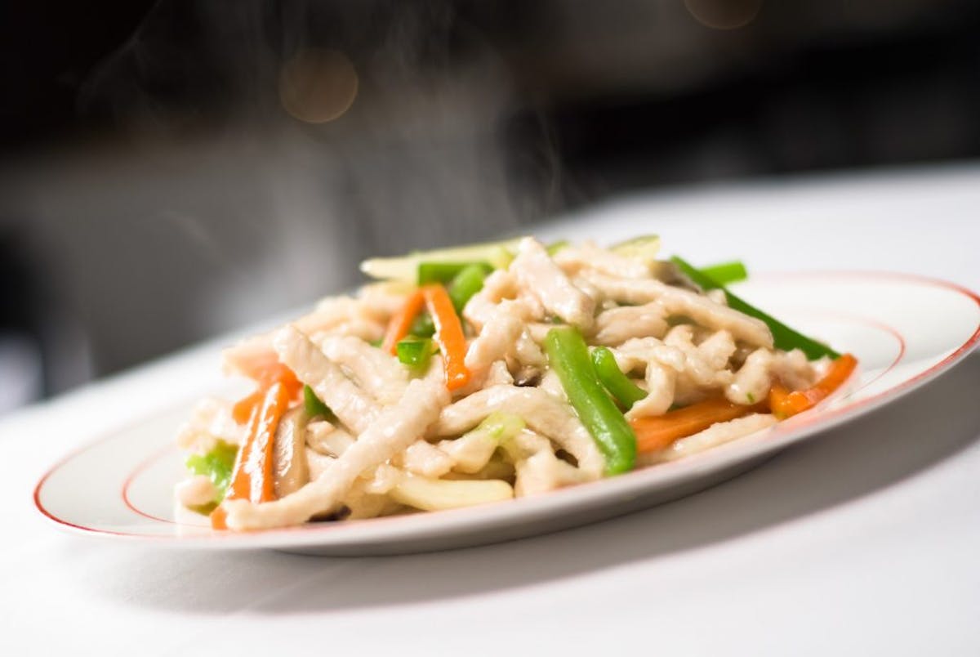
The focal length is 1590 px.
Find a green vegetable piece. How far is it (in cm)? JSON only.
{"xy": [774, 324], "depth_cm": 41.9}
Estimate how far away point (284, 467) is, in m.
0.382
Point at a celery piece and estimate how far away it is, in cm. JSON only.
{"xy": [441, 255], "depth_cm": 44.6}
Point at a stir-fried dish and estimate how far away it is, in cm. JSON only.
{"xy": [495, 384], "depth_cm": 38.0}
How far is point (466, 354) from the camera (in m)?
0.385
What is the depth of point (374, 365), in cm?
39.3
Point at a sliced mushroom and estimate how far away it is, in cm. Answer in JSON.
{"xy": [290, 454], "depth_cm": 38.3}
